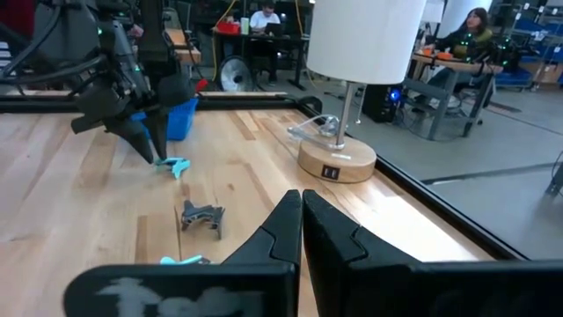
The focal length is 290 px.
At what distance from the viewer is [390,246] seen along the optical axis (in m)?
0.065

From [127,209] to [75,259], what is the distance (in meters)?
0.086

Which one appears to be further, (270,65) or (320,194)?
(270,65)

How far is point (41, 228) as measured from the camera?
31.5 cm

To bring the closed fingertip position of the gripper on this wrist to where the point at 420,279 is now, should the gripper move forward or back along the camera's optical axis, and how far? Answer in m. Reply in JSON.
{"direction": "back", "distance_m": 0.075}

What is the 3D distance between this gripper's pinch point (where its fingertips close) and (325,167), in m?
0.365

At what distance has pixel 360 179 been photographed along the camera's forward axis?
0.476 meters

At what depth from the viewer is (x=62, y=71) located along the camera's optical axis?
1.001 feet

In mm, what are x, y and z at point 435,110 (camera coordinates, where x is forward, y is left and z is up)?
(3296, -1800, 541)

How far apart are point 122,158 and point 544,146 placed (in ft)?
14.312

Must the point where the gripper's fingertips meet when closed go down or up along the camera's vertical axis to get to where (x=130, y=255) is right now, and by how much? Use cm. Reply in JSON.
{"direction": "down", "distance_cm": 8.3}

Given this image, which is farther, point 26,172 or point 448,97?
point 448,97

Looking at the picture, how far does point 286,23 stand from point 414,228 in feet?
12.706

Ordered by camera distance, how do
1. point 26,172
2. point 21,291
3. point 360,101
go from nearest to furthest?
1. point 21,291
2. point 26,172
3. point 360,101

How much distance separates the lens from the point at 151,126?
409 mm

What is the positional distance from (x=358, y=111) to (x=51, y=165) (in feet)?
11.556

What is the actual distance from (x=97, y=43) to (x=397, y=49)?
1.200 feet

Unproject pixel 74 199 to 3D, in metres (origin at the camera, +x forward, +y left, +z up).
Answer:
(0.365, 0.265, -0.054)

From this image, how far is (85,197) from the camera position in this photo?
36.9 centimetres

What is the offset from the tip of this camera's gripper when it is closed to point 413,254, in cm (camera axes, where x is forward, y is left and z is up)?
(22.5, -14.6, -9.6)

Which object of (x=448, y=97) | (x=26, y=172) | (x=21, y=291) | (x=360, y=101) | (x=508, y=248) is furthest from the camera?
(x=360, y=101)

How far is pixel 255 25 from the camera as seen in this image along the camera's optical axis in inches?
141.55

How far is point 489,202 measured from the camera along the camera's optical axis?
209.4 cm

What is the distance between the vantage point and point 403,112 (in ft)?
11.599

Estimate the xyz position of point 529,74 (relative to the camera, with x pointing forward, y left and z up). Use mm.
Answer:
(4425, -3904, 1294)

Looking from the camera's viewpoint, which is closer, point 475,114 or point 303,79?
point 475,114

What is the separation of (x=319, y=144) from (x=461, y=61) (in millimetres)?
2711
